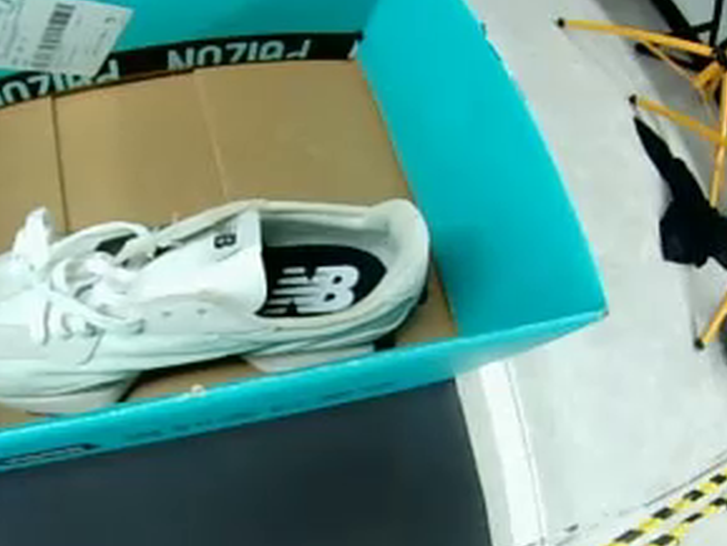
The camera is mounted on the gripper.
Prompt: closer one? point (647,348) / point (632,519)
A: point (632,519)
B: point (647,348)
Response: A

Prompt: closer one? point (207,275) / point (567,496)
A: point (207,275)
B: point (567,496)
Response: A

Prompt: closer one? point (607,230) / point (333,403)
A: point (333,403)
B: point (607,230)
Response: A

